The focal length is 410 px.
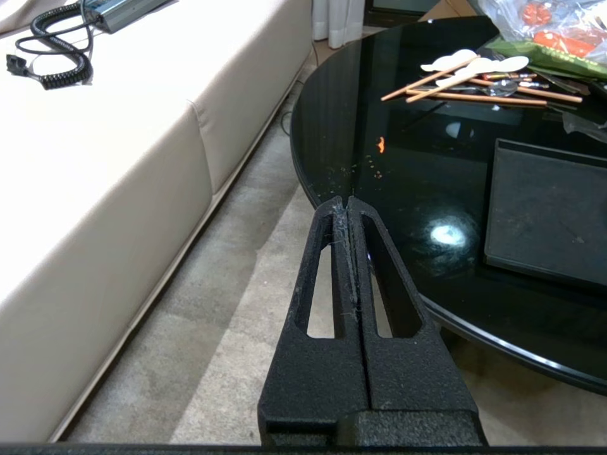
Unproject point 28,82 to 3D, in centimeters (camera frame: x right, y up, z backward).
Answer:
(-59.5, 31.4, -90.3)

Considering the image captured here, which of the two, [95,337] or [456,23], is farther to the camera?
[456,23]

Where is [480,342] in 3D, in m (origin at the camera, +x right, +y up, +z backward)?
(0.178, -0.117, -0.413)

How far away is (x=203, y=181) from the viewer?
983 millimetres

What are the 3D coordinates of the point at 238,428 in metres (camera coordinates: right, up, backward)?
(-0.126, -0.388, -0.788)

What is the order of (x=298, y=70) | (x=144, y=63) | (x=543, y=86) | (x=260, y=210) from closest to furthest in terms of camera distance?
(x=543, y=86), (x=144, y=63), (x=260, y=210), (x=298, y=70)

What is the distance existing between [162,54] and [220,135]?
0.227 meters

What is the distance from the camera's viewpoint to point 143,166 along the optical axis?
732 millimetres

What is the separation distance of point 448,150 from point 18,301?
0.637 metres

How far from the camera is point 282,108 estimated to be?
1609mm

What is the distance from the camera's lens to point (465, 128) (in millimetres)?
684

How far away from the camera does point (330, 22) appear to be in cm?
221.8

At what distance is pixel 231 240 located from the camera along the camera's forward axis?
1.152 m

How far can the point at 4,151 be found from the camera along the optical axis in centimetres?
72.1

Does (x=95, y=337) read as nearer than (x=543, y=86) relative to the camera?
Yes

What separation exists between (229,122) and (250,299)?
44.4 centimetres

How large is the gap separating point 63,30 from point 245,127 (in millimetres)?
501

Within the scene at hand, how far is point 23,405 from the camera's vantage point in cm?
56.8

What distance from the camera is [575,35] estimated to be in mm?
825

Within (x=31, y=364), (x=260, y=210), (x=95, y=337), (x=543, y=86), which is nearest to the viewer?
(x=31, y=364)

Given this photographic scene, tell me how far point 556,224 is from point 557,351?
18.4 cm

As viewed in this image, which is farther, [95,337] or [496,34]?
[496,34]

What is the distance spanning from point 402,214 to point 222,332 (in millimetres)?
570
